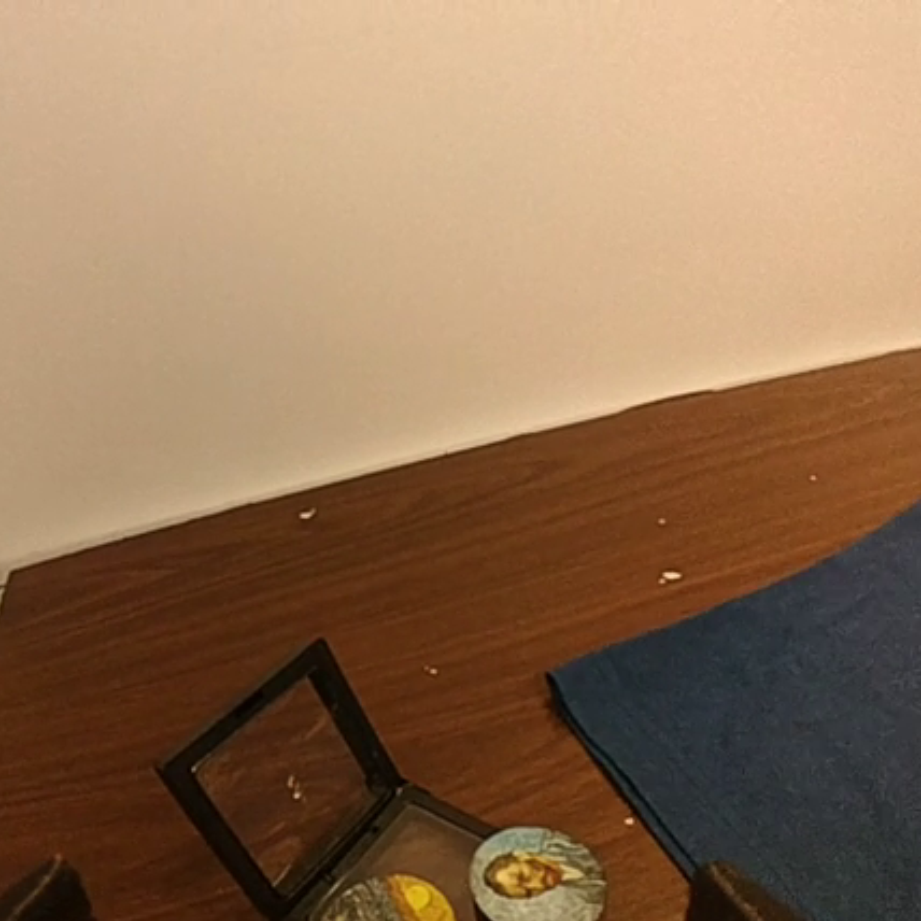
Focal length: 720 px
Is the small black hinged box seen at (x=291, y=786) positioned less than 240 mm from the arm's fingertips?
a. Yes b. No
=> a. Yes
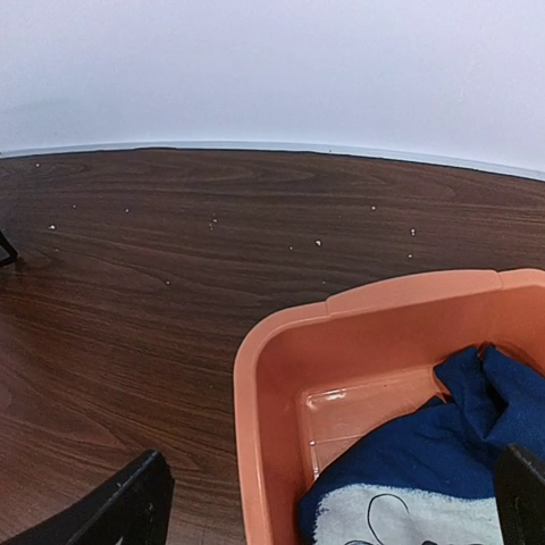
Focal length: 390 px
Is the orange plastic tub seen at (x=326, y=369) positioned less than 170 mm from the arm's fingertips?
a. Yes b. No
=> b. No
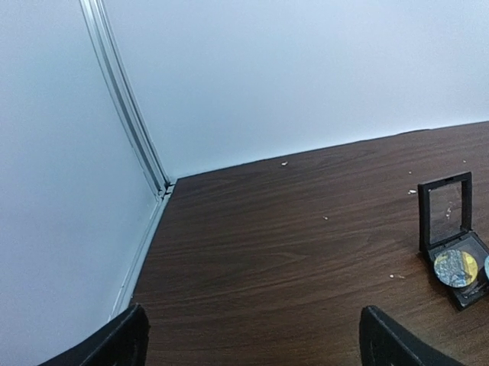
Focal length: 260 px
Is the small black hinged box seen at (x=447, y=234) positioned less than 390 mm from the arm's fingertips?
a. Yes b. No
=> a. Yes
